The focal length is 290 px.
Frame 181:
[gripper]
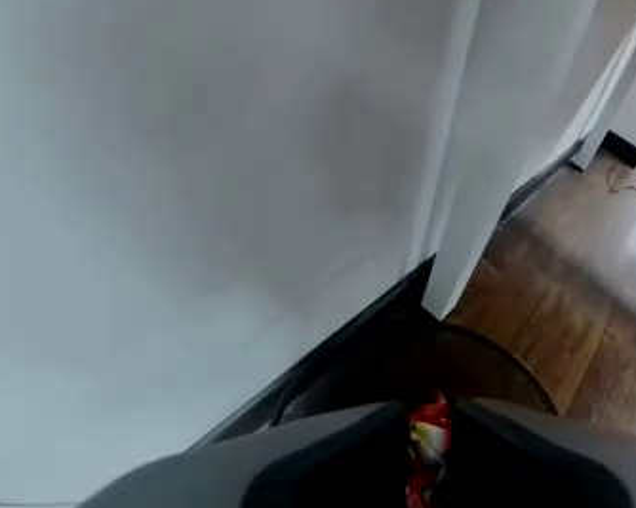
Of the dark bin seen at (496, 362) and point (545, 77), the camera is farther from the dark bin seen at (496, 362).
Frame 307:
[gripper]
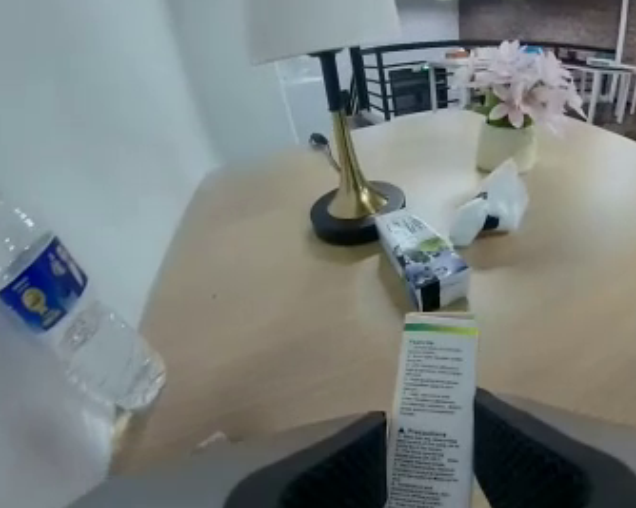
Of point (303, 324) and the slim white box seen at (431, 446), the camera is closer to the slim white box seen at (431, 446).
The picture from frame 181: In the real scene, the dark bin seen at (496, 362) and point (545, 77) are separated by 0.47 m, point to point.
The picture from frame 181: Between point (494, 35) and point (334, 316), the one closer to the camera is point (494, 35).
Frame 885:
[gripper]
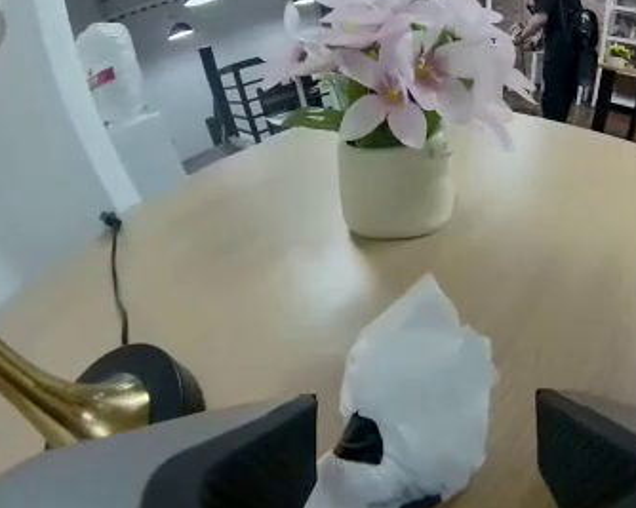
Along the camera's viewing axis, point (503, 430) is 0.10 m out.
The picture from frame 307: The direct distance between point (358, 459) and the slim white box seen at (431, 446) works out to 0.03 m.
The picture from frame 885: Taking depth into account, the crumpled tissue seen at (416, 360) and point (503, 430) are 0.07 m apart.
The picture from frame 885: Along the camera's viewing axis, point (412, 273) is 0.20 m out.
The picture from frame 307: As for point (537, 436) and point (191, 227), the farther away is point (191, 227).
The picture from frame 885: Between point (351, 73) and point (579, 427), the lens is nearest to point (579, 427).
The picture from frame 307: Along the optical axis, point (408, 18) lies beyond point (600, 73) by 2.84 m.
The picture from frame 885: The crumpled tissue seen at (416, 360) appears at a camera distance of 0.08 m.
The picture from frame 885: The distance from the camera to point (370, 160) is 0.20 m.
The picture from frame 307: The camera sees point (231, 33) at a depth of 0.84 m.
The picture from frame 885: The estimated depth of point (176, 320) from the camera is 0.24 m.
